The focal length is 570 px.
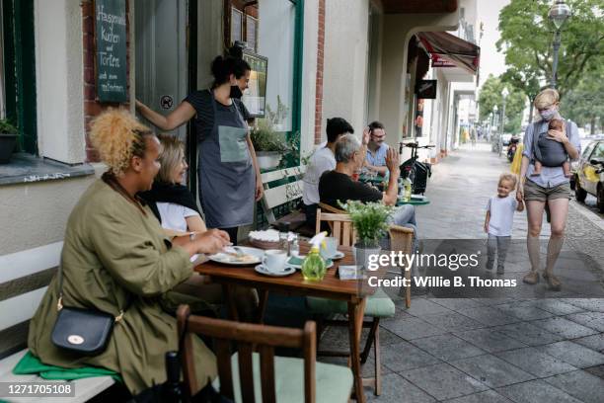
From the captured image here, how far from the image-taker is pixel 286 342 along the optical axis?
5.81ft

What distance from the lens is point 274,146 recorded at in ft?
20.6

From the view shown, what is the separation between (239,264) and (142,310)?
64 cm

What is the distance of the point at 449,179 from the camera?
1806cm

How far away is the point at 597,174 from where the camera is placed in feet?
41.3

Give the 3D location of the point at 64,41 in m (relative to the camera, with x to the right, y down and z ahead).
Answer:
(-1.27, -0.85, 3.04)

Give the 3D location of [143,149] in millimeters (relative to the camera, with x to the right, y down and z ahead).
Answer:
(-704, -230, 2531)

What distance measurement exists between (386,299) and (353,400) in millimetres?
640

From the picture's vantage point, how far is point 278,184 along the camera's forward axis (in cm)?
629

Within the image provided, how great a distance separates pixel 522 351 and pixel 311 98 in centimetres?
410

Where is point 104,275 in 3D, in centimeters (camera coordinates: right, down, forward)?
(-85, 32, 244)

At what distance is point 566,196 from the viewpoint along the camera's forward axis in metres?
5.45

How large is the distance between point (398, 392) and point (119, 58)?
2.61 meters

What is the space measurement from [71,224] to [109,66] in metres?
1.28

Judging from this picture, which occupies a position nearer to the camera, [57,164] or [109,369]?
[109,369]

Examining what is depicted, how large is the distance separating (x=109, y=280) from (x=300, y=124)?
495 cm

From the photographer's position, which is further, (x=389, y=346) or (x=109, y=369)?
(x=389, y=346)

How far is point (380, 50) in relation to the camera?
1116 cm

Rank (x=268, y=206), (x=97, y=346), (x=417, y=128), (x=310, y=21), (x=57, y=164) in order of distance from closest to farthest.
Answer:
(x=97, y=346) → (x=57, y=164) → (x=268, y=206) → (x=310, y=21) → (x=417, y=128)

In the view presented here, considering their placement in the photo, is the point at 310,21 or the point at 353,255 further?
the point at 310,21

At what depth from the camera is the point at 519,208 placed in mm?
5707

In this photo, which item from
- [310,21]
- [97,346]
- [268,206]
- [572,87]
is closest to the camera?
[97,346]

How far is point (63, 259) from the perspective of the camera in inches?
95.3
